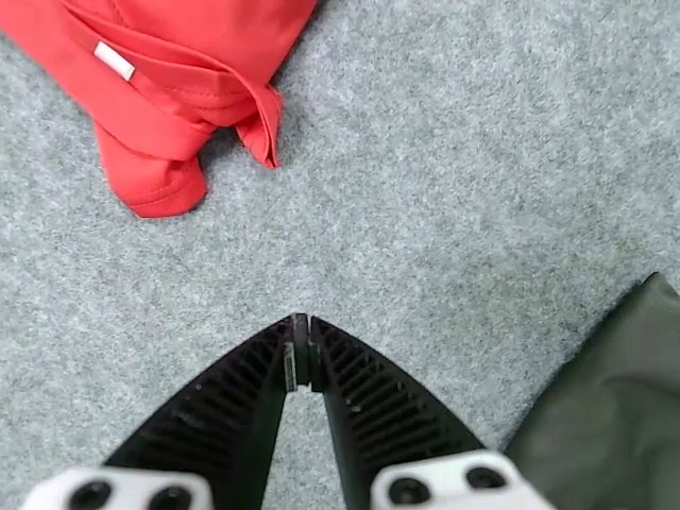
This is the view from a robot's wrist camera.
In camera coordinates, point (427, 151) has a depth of 23.2 cm.
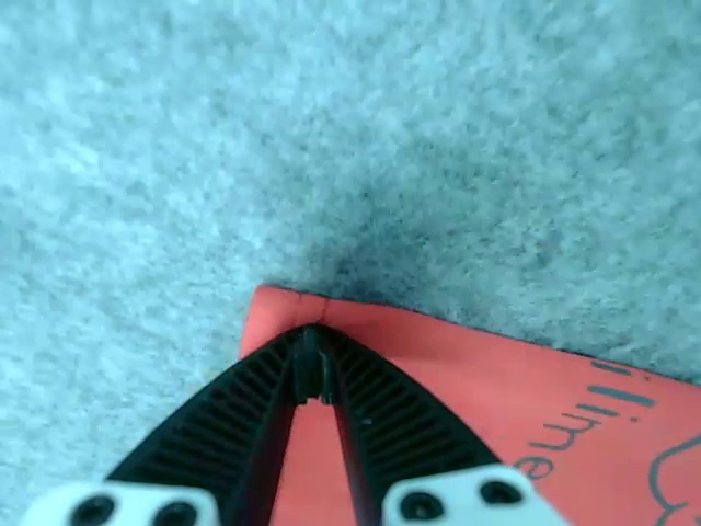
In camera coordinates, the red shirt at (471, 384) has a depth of 13.1 cm.
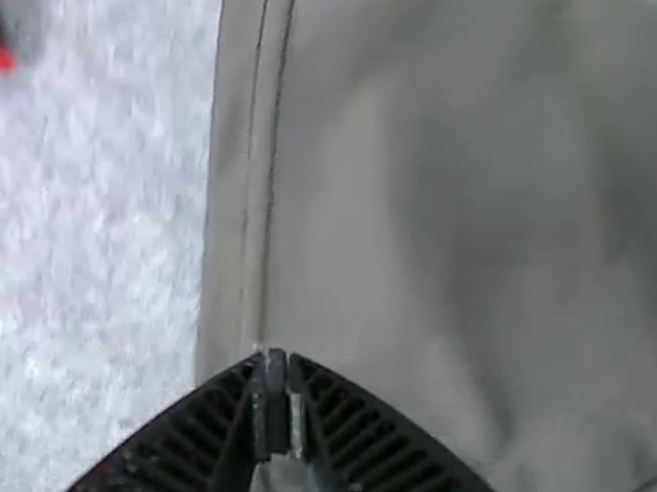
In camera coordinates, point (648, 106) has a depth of 19.6 cm.
